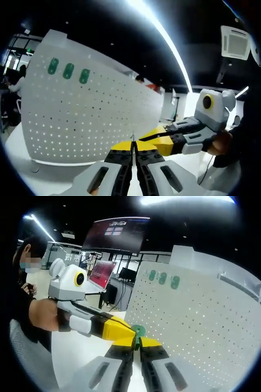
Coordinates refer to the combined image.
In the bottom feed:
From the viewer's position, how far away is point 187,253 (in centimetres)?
222.4

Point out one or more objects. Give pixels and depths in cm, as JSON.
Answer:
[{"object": "large screen", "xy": [118, 232], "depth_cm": 51.7}, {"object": "plate", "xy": [195, 318], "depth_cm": 20.5}, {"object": "green hook assembly", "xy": [138, 330], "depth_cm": 12.8}]

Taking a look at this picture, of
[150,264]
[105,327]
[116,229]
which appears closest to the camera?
[105,327]

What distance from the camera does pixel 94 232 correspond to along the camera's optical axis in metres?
0.571

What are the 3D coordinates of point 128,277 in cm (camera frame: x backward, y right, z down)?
(-287.8, -25.4, -63.9)

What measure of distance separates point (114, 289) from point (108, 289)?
186mm

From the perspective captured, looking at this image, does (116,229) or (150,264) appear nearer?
(150,264)

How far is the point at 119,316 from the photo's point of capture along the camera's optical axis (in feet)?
1.893

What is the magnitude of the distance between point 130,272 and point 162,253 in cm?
196.8

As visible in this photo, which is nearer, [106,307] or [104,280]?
[104,280]

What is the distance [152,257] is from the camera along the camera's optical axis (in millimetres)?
4001

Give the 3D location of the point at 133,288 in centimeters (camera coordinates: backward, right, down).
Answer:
(-41.2, -1.0, -3.7)

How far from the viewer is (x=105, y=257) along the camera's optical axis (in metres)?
3.808

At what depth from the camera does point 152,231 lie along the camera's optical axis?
2.378m

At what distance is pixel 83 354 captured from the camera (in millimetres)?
214

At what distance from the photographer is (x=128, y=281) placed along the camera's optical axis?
2914 millimetres

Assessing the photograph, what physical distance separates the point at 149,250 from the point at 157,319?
14.501 feet

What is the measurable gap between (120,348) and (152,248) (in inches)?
171.19
